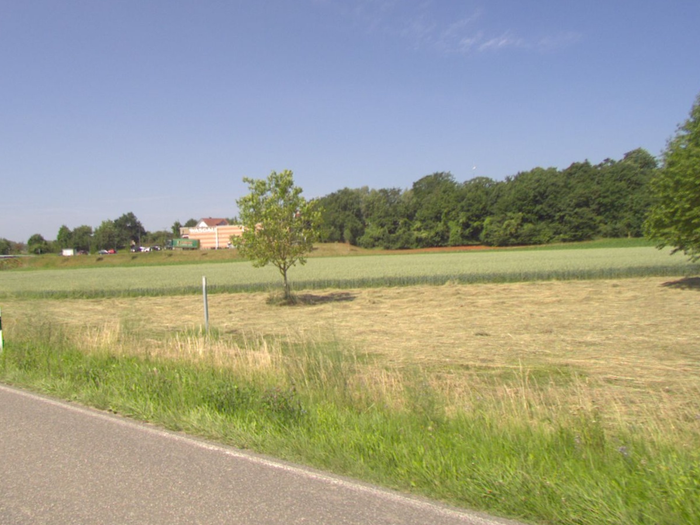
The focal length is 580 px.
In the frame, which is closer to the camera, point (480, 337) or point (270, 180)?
point (480, 337)

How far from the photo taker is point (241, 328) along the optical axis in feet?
68.7

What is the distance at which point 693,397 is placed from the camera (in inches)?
402

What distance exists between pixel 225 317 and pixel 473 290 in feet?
49.7

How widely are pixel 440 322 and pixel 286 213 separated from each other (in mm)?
9332

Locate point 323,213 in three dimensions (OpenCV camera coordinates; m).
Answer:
(-1.37, -2.40, 29.28)

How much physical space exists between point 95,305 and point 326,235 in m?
14.4

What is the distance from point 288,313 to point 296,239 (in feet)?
13.9

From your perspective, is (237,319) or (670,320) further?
(237,319)

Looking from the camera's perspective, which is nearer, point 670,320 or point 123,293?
point 670,320

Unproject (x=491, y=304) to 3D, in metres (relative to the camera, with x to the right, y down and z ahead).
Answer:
(6.03, 1.77, 26.76)

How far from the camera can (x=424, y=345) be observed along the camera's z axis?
15.9 m

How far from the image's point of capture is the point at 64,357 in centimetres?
1025

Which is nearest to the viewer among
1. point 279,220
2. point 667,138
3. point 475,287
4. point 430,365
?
point 430,365

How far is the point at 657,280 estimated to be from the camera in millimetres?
35736

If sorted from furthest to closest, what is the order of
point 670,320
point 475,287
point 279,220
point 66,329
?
point 475,287, point 279,220, point 670,320, point 66,329

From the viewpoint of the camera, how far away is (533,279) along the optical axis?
38.7m

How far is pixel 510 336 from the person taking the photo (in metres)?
17.6

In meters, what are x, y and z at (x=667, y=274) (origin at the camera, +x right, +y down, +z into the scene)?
(19.19, 0.71, 39.45)

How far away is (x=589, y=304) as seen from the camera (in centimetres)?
2579

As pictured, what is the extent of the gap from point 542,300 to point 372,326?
10.2m

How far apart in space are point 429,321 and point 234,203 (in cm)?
1221

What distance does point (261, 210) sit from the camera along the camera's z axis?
28.7m
